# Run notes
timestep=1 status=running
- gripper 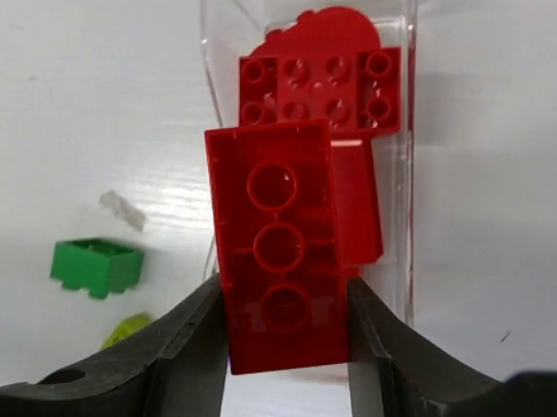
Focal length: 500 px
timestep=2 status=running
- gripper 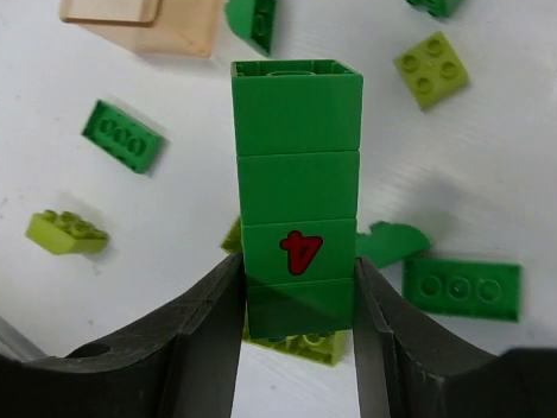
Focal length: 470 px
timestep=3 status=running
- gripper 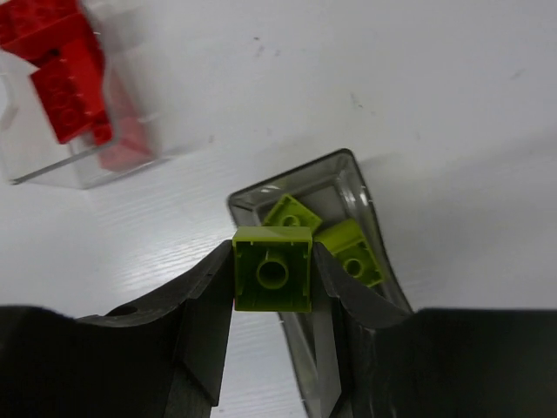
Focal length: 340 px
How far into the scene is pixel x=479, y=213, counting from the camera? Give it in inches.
Close to 9.9 inches.
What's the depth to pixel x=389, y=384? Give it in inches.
Estimated at 1.8 inches.
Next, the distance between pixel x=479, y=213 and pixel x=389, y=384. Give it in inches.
~9.6 inches
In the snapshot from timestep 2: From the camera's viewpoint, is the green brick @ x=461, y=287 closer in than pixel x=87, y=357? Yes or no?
no
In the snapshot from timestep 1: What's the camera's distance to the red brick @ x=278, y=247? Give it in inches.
Around 5.2 inches.
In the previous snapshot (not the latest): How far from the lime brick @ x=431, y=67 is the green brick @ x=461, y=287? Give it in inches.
They're about 5.0 inches apart.
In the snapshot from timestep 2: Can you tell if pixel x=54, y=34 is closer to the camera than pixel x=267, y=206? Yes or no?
no
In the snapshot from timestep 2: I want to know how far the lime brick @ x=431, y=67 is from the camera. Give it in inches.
It's roughly 10.2 inches from the lens.
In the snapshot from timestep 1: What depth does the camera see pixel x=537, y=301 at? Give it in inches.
Pixel x=537, y=301 sits about 8.6 inches away.
